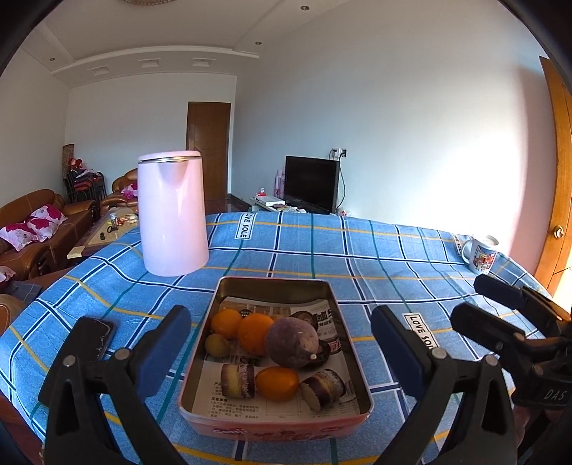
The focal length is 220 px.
Checking the purple round fruit located at [291, 342] against the blue checked tablecloth located at [358, 258], the one with less depth is the purple round fruit.
Relative to the camera, pixel [149, 113] is deeper than pixel [195, 218] by 259.1 cm.
Straight-line distance, the blue checked tablecloth located at [358, 258] to the pink tin box located at [186, 388]: 41.5 cm.
The picture puts the pink tin box located at [186, 388] at a depth of 14.3 cm.
The camera is separated from pixel [237, 93] by 360.4 cm.
The depth of the pink kettle located at [172, 215] is 32.8 cm.
Pixel [404, 125] has a depth from the camera of 117.1 cm.
The nearer to the camera, of the small orange fruit located at [277, 383] and the yellow-green fruit located at [217, 345], is the small orange fruit.
